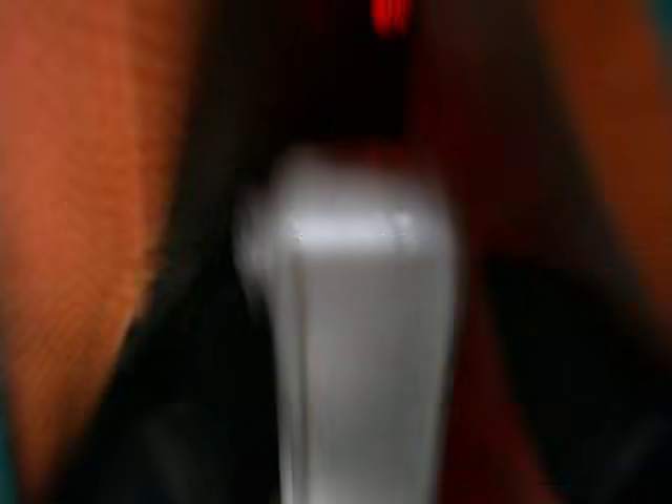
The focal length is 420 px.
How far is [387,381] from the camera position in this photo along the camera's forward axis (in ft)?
0.256

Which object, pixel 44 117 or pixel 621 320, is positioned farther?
pixel 621 320

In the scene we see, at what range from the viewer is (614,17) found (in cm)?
4.2

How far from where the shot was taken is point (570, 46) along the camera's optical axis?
45 mm

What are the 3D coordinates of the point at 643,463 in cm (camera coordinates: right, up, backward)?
(3.7, -2.6, -5.0)

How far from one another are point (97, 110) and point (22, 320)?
0.026 metres

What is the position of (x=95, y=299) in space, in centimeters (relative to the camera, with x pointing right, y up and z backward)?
(-3.0, -0.6, -5.2)

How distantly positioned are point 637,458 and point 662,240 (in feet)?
0.090

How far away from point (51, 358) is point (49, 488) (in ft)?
0.055

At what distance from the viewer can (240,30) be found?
0.162 feet

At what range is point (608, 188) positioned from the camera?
0.146ft

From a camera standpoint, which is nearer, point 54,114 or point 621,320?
point 54,114

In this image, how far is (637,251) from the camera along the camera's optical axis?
4.3cm

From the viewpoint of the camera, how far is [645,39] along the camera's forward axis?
4.1 cm

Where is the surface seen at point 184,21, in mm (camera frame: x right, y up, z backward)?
(-15, 22, -39)

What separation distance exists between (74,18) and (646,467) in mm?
80

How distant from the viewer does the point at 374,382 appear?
3.07 inches

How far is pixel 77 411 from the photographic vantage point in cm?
5.2
